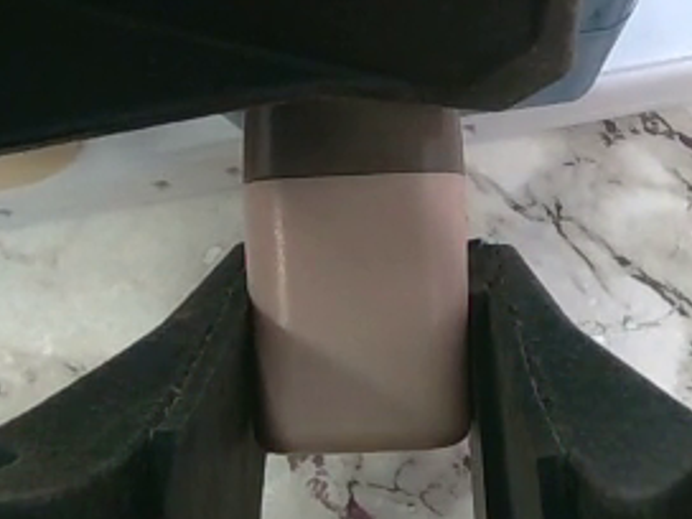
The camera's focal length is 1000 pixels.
pixel column 438, row 212 depth (from camera)	12.1 centimeters
pixel column 573, row 270 distance from lens	18.6 centimeters
distance from camera to pixel column 156, row 164	18.3 centimeters
point-to-point distance pixel column 566, row 232–pixel column 1, row 281	10.9 centimeters
